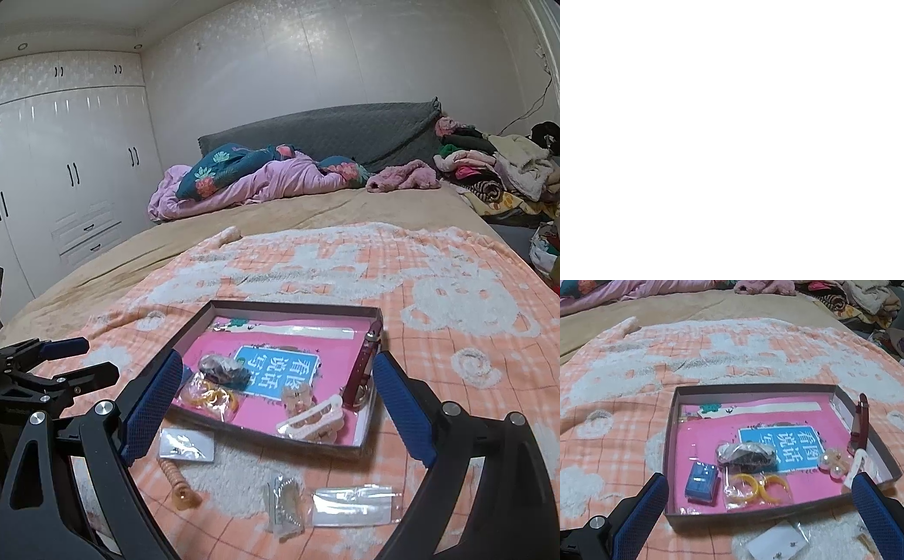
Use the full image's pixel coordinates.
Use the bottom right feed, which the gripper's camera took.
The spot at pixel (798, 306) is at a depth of 111 cm.
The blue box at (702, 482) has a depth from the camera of 24 cm.
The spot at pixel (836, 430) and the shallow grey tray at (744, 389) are 17 cm apart.
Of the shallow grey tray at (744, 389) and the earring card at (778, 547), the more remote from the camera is the shallow grey tray.
